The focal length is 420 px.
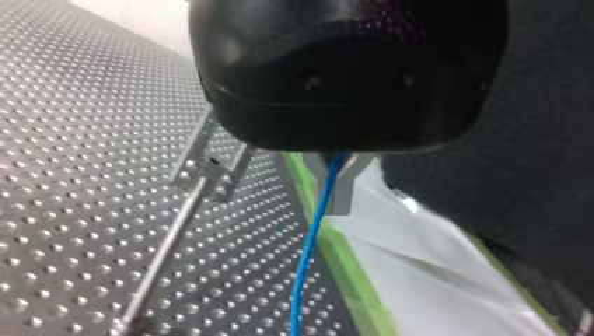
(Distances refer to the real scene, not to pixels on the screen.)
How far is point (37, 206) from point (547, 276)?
2.658 ft

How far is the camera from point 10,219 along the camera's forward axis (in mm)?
275

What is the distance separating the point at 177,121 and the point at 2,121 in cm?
20.9

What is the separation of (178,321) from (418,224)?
22.43 inches

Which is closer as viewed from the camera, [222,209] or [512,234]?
[222,209]

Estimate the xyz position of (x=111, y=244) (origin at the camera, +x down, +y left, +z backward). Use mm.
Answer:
(45, 135, -304)

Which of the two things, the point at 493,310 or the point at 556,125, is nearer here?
the point at 493,310

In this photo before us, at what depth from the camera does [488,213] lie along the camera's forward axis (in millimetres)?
827

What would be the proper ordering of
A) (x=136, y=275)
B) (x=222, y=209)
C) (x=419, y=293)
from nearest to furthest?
(x=136, y=275) → (x=222, y=209) → (x=419, y=293)

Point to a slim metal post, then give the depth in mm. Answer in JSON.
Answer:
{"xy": [166, 252], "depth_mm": 236}

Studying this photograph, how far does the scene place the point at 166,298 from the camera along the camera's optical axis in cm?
28.8

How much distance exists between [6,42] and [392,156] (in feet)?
2.21

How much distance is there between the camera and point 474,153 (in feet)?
2.69

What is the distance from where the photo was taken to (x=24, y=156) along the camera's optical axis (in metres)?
0.33

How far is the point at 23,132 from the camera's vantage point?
359 mm

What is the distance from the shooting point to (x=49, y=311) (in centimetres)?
23.7

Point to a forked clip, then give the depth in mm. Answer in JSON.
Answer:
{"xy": [210, 164], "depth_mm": 213}

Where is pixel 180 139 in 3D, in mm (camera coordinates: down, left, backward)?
(-50, 144, -503)

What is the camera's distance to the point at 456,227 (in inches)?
33.55
